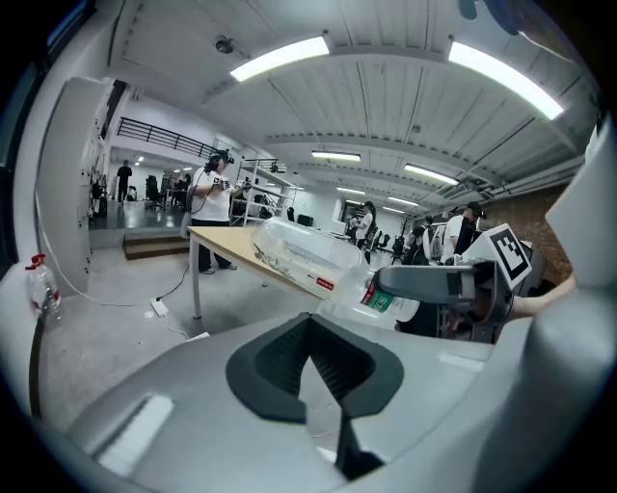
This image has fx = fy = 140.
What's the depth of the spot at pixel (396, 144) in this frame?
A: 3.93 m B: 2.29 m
B

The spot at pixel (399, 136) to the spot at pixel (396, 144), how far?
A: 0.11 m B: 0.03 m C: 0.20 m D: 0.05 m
C

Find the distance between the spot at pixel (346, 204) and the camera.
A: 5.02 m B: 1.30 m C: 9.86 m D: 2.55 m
A

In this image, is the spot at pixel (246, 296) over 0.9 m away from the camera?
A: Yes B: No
A

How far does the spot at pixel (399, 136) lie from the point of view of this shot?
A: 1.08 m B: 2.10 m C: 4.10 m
B

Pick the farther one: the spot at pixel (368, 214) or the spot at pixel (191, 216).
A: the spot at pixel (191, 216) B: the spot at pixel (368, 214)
B

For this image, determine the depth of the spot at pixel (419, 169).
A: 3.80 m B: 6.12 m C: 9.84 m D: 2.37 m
D

